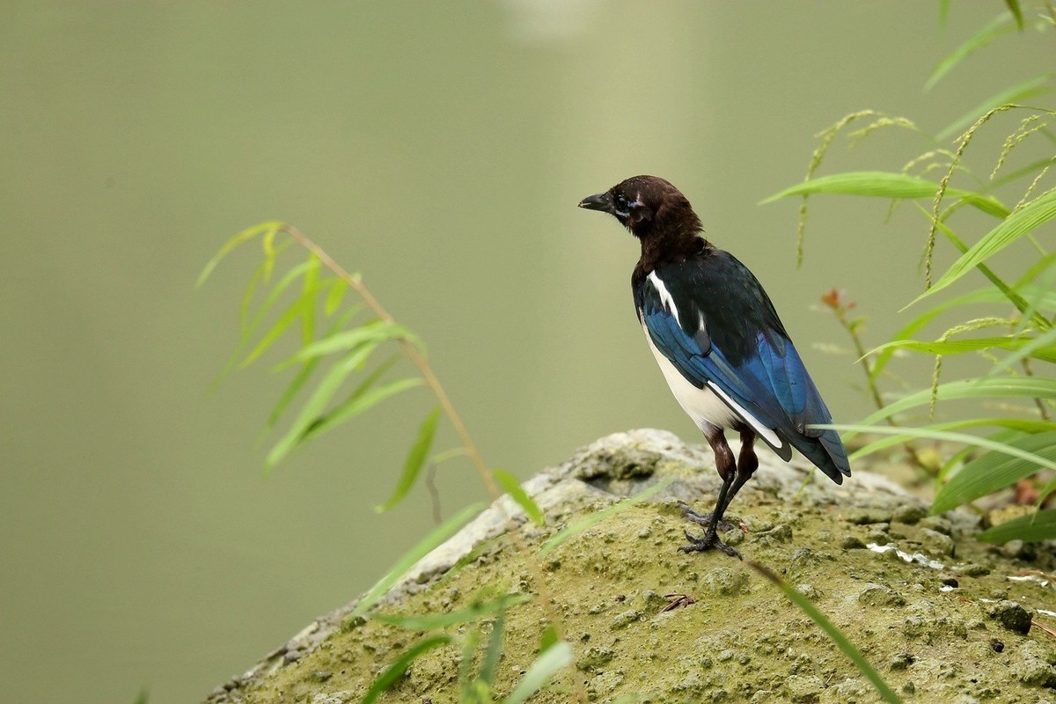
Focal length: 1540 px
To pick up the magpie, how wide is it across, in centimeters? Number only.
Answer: 7.4
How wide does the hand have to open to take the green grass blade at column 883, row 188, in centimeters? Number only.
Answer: 1.5
